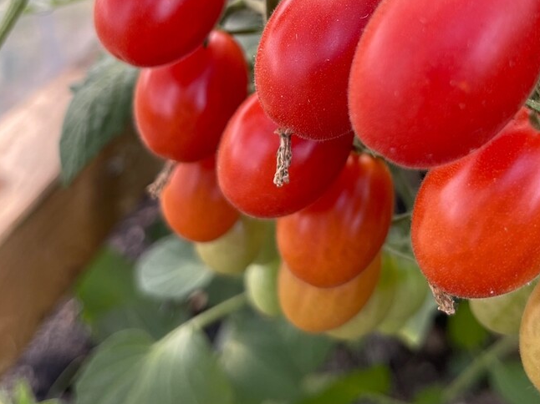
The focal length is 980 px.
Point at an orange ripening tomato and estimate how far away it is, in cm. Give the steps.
Pixel: (340, 224)
Edge pixels: (298, 278), (386, 164)
Size in pixels = √((386 − 298)² + (278 − 164)²) = 144 px
Real size ≈ 3.5 cm
Depth = focal length × real size ÷ size in pixels = 980 × 3.5 ÷ 144 = 23.8 cm
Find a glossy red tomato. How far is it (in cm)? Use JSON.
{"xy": [450, 53], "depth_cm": 16.2}
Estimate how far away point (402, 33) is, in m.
0.163
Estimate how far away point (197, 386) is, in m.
0.360
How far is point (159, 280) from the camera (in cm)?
39.4
